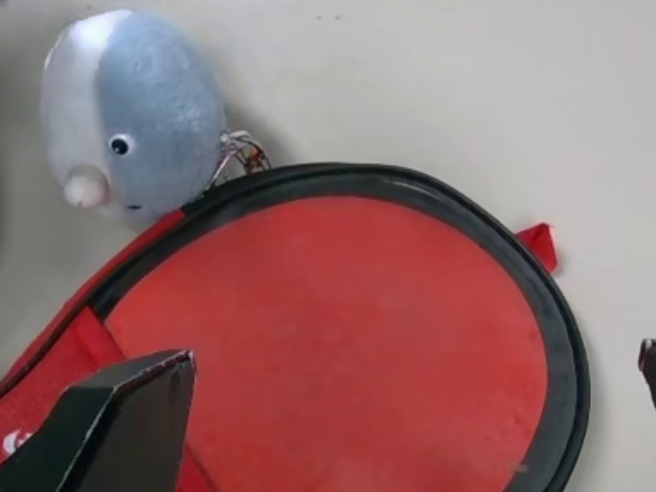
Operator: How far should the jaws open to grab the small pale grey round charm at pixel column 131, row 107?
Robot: ~69 mm.
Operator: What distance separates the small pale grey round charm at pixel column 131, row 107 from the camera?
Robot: ~235 mm.
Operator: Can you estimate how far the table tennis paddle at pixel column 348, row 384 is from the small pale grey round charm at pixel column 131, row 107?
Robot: ~122 mm.
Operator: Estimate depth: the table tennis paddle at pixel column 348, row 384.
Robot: ~235 mm.
